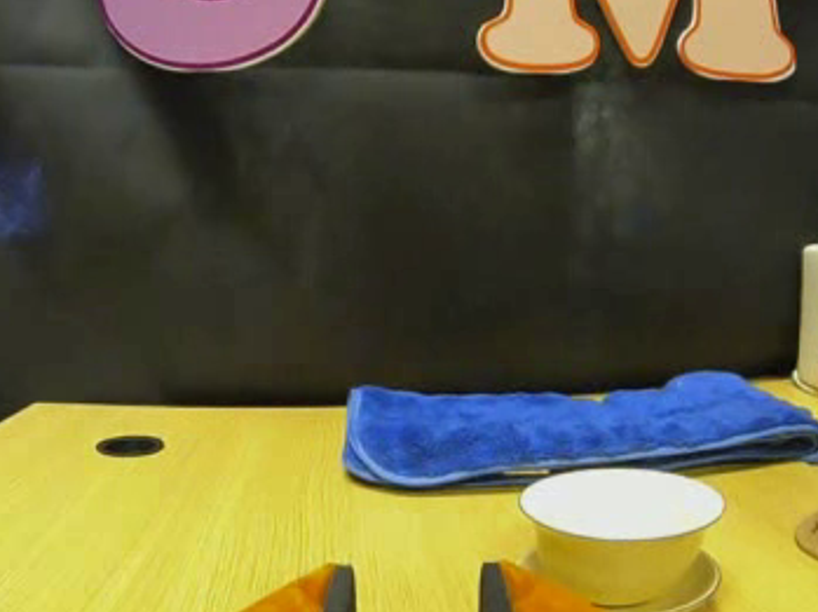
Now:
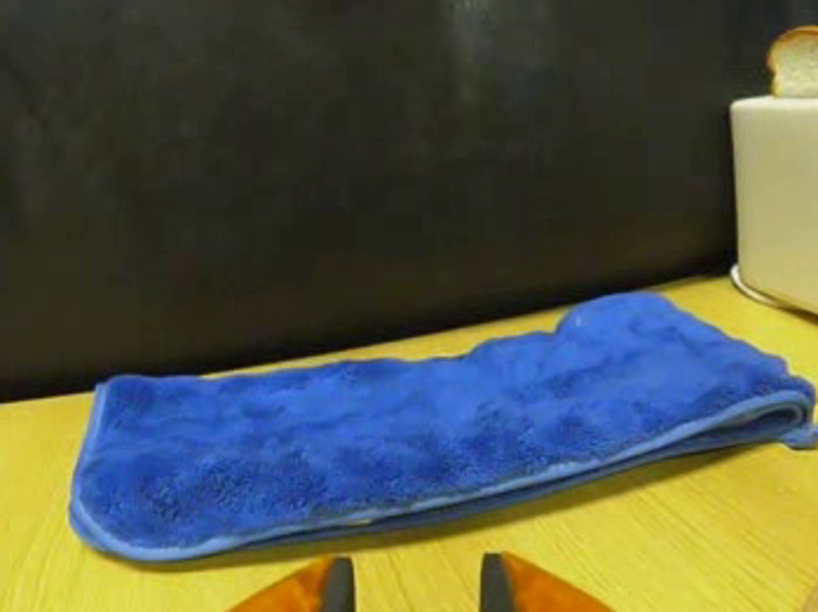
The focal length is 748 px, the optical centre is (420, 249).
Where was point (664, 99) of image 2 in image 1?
[756, 241]
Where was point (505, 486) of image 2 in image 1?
[630, 456]
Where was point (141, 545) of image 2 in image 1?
[407, 475]
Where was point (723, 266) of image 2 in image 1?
[786, 369]
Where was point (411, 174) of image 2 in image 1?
[575, 276]
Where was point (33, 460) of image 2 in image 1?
[289, 439]
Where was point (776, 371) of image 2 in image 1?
[803, 415]
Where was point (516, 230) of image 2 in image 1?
[642, 324]
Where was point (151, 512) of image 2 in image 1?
[413, 455]
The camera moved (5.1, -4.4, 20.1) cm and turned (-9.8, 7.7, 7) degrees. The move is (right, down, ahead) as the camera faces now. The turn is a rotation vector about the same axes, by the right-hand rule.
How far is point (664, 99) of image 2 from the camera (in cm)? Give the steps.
Same point in image 1: (756, 241)
Lens distortion: too large to triangulate
Estimated depth ≈ 49.8 cm
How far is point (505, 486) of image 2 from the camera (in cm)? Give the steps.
Same point in image 1: (630, 456)
Lens distortion: too large to triangulate
Estimated depth ≈ 26.7 cm
